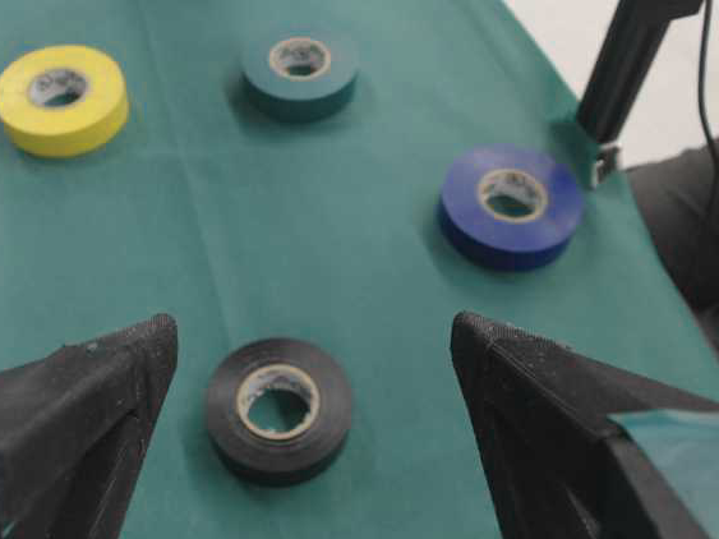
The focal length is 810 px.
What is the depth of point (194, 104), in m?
0.503
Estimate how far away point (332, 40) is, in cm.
51.2
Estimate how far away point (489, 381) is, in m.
0.139
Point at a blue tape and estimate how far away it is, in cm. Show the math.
Location: (498, 242)
Endpoints: (442, 192), (577, 226)
Apparent span = sqrt((577 - 442)**2 + (226 - 192)**2) = 139 px
True span ~ 7.3 cm
Distance from the camera = focal length * true span / apparent span = 810 * 7.3 / 139 = 42.5 cm
